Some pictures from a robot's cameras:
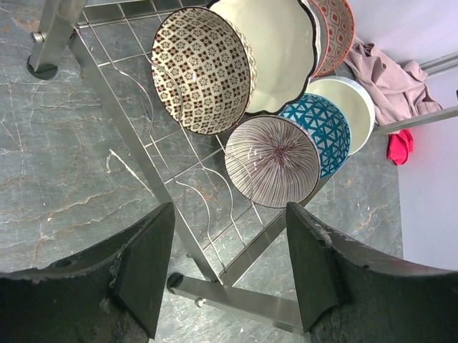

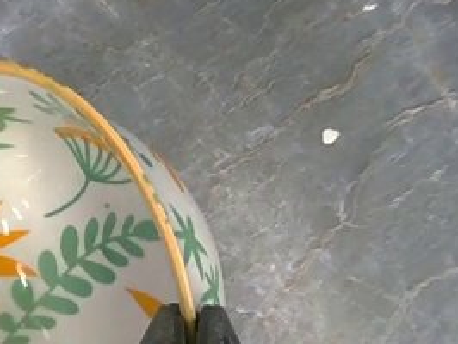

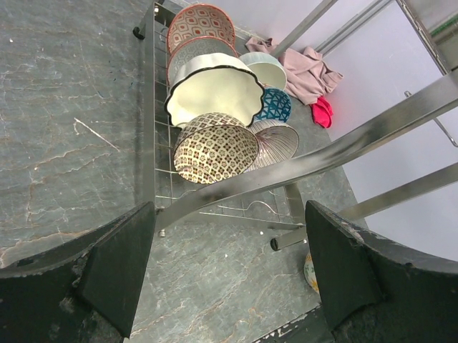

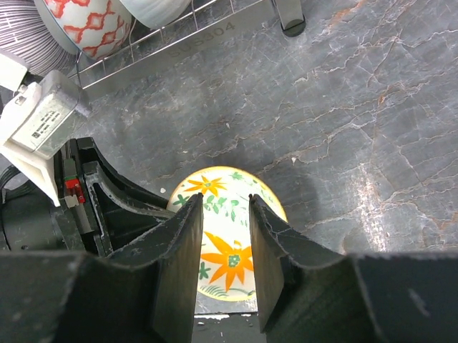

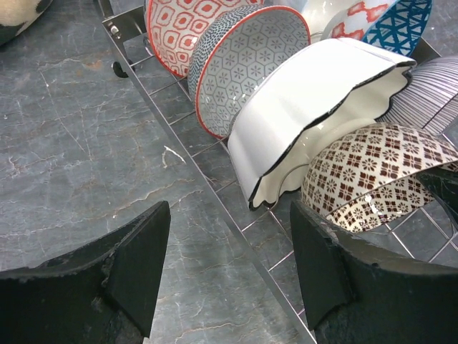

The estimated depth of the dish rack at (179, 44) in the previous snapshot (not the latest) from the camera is 238 millimetres.
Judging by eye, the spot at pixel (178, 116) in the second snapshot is 265 millimetres from the camera.
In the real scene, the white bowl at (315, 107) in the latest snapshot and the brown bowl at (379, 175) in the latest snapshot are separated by 52 millimetres, point to point.
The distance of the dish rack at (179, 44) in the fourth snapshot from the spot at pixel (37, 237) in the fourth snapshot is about 184 millimetres.
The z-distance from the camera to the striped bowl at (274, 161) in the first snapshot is 336 millimetres.
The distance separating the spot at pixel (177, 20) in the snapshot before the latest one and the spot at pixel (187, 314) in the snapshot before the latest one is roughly 317 millimetres.
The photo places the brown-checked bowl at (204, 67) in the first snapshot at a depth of 293 millimetres.
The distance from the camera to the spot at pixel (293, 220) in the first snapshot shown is 127 millimetres.
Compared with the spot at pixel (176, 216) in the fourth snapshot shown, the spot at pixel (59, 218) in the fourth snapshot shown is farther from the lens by 68 millimetres.
